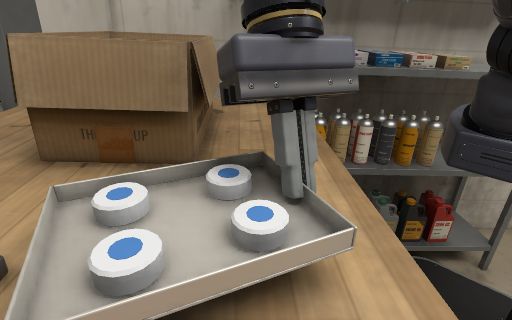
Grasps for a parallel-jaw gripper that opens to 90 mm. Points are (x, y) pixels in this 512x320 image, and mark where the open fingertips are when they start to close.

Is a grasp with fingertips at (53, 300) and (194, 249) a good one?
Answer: Yes

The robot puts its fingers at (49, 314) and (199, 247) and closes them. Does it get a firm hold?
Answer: Yes

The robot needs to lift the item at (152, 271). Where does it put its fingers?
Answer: [[70, 286], [180, 250]]

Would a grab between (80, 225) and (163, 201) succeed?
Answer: Yes

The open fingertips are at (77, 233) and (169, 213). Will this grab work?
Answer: No

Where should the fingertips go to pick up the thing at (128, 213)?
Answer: [[78, 219], [163, 199]]

